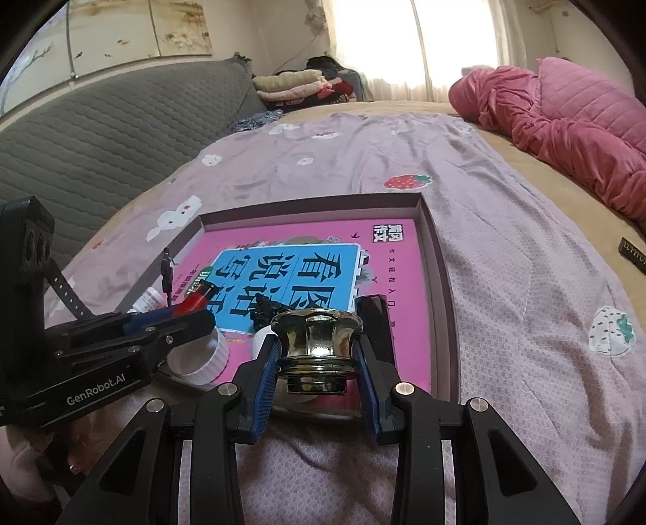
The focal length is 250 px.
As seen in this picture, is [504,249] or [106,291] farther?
[106,291]

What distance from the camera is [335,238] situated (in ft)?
0.858

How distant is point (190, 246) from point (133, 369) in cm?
26.4

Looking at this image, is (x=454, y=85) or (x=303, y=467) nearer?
(x=303, y=467)

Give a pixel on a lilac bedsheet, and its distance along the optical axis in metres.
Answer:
[525, 283], 0.169 metres

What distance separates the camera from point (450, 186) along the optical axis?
0.306 m

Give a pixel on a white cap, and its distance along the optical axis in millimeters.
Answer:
(204, 358), 154 millimeters

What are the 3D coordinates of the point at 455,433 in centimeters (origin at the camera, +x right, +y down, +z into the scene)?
(4.6, 5.3, 6.3)

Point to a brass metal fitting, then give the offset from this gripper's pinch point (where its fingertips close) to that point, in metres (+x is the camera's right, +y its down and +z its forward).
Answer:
(317,347), offset (-0.002, -0.008, -0.031)

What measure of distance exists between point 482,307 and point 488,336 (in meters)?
0.033

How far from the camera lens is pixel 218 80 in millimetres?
1053

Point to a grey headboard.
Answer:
(101, 137)

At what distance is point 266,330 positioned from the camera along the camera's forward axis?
0.529 feet

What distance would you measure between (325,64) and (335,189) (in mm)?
2475

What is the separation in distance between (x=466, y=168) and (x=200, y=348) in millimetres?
467

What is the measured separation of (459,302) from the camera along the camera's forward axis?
171 millimetres

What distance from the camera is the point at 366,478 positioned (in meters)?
0.101

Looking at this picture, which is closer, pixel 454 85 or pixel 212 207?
pixel 212 207

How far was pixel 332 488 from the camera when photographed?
10.3cm

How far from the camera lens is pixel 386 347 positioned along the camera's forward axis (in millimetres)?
131

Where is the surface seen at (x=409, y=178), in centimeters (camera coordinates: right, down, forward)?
(14.5, -15.7, 35.7)
